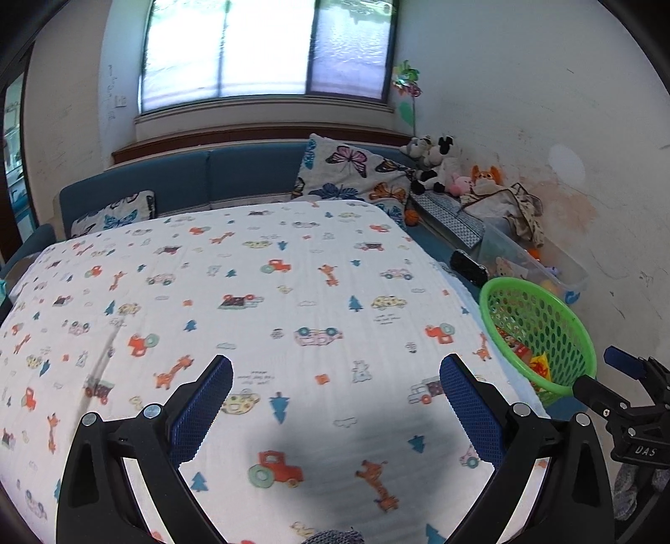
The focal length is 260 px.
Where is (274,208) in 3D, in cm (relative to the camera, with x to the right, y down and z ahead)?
(-13.7, -17.6, 56.4)

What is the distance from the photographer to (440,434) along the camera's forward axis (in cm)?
20.0

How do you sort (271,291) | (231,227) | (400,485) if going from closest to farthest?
(400,485) < (271,291) < (231,227)

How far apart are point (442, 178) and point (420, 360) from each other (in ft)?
3.972

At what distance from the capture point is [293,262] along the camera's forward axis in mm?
400

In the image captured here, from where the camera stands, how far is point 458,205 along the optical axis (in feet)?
3.552

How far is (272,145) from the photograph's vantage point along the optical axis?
1117 millimetres

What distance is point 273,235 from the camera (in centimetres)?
46.1

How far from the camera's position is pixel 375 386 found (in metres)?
0.243

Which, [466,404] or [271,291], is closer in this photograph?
[466,404]

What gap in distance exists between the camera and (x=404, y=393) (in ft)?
0.777

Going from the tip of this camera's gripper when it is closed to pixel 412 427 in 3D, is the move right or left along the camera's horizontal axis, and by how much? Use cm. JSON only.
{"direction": "right", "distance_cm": 7.3}

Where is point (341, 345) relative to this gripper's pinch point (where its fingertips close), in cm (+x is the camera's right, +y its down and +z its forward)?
(0.9, 3.2, 15.1)

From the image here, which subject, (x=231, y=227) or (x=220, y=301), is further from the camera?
(x=231, y=227)

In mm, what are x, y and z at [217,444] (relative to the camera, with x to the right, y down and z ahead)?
(-102, 139, 176)

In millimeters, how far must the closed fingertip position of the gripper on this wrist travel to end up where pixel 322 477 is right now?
127

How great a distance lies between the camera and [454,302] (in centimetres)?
35.1

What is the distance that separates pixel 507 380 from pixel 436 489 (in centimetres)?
16.4

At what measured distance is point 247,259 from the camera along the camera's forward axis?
39.5 cm

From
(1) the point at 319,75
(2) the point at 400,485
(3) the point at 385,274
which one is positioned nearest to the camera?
(2) the point at 400,485

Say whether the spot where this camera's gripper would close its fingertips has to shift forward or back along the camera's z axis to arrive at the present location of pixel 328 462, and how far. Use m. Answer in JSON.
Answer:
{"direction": "forward", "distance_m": 0.047}

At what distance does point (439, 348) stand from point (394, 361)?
6.3cm

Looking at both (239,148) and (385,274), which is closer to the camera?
(385,274)

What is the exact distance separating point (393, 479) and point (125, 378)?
28.8 cm

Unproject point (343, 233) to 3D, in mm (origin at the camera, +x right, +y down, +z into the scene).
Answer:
(17, -100, 491)

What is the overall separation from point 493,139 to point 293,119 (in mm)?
1386

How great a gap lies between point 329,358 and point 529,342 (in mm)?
472
